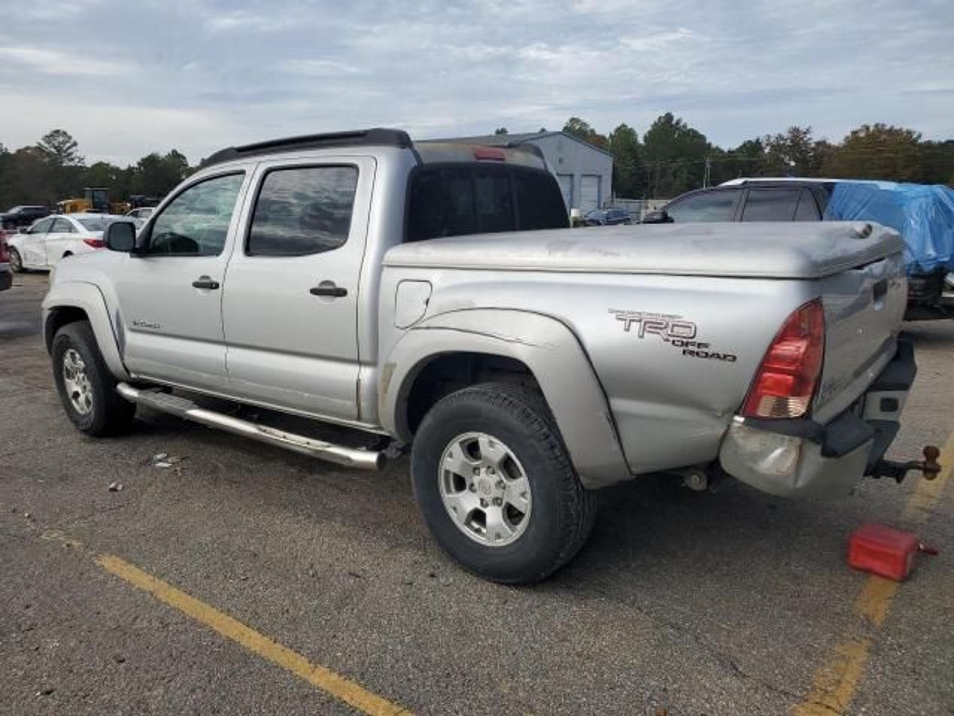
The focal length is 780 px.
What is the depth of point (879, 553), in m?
3.49
